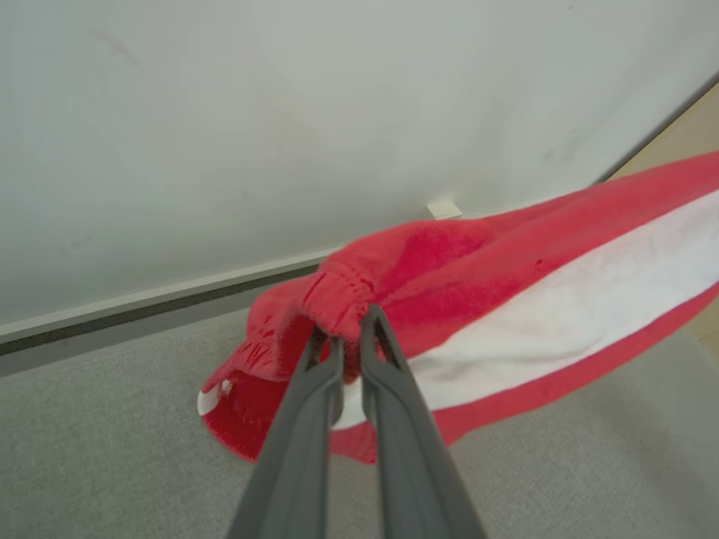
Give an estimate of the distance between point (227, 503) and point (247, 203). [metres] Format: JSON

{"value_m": 0.367}

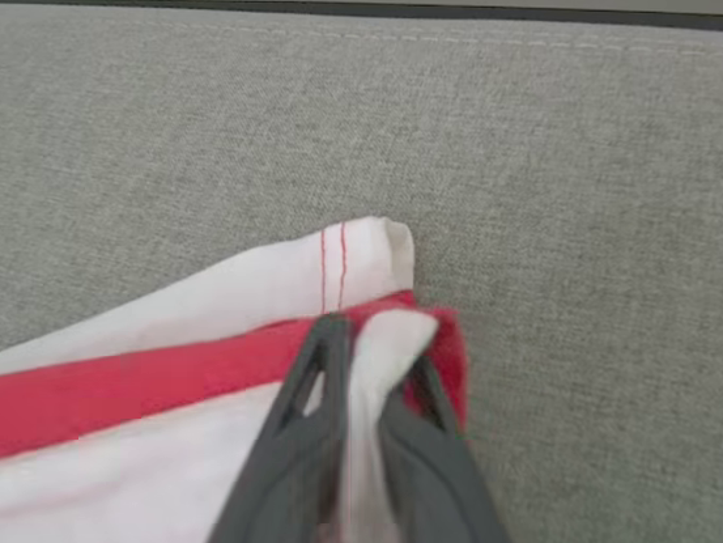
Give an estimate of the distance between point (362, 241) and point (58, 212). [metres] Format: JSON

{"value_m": 0.098}

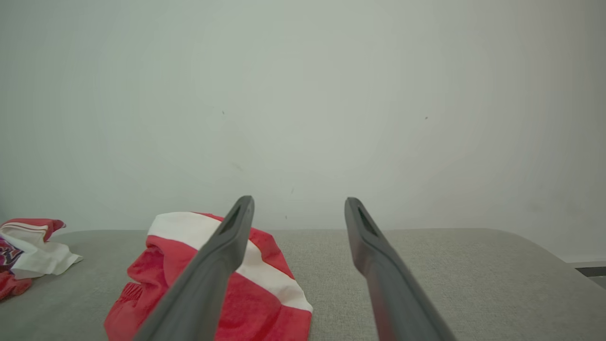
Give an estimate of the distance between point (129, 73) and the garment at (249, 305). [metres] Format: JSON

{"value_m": 0.799}

